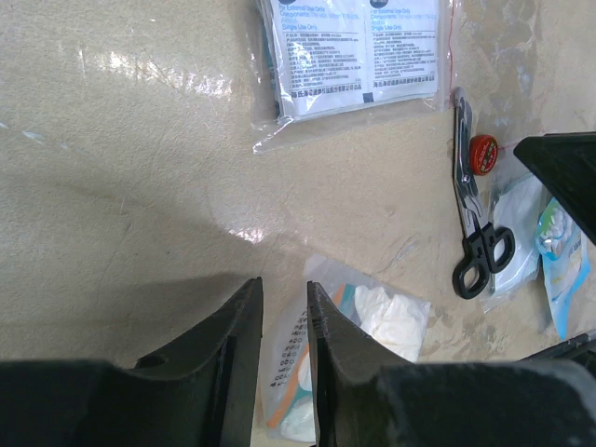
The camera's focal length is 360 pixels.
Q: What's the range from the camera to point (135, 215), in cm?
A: About 12.8 centimeters.
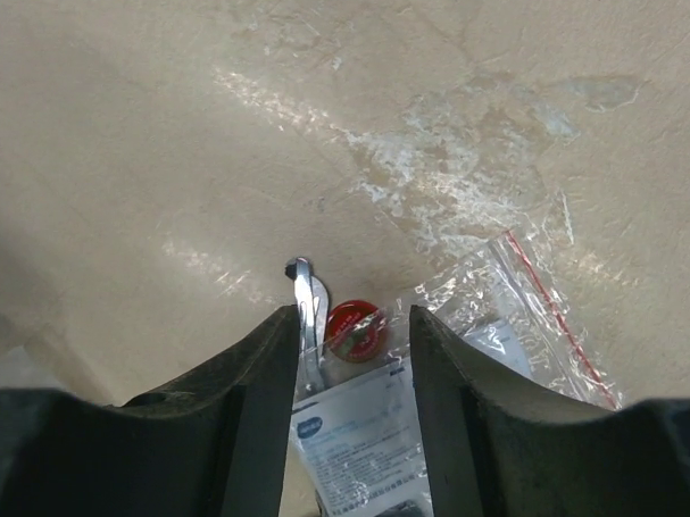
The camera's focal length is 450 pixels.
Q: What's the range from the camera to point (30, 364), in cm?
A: About 21.2 centimeters.
